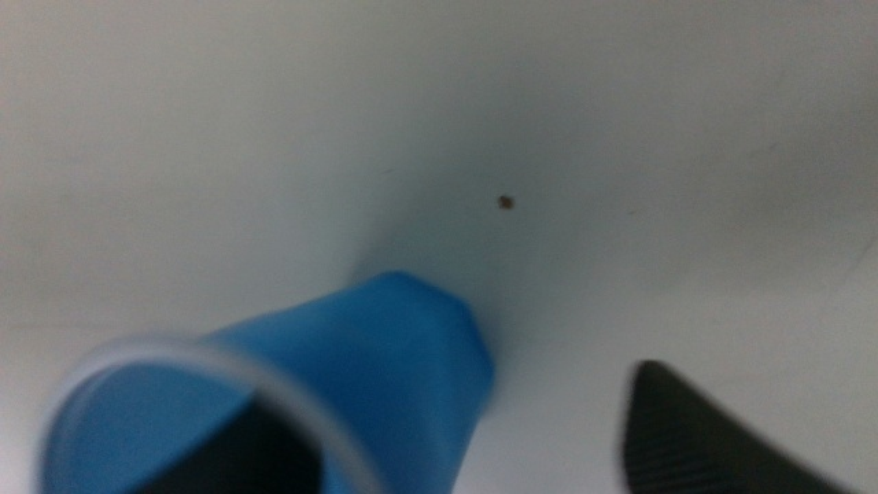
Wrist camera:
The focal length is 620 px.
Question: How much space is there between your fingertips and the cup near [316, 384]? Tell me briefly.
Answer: Close to 30 millimetres.

